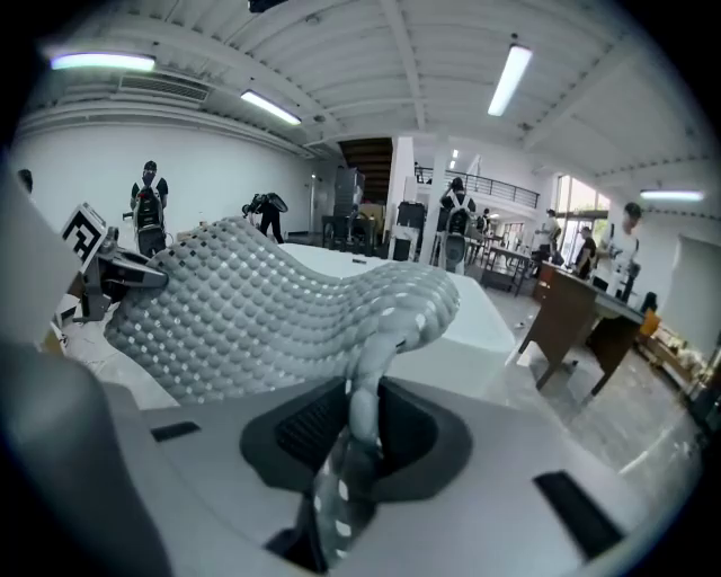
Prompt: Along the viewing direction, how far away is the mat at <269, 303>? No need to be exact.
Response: I'd estimate 1 ft.

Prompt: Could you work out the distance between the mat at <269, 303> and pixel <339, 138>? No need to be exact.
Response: Looks like 13 ft.

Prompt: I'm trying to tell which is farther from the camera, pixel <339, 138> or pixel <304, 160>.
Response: The farther one is pixel <304, 160>.

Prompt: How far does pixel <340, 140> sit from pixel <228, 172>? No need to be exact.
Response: Straight line: 8 ft.

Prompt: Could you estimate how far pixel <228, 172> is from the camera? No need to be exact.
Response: It's 8 ft away.

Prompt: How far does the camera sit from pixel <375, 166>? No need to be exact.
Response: It's roughly 12 ft from the lens.

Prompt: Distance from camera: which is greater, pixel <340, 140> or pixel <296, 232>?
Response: That's pixel <296, 232>.

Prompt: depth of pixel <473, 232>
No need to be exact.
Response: It's about 9 ft away.

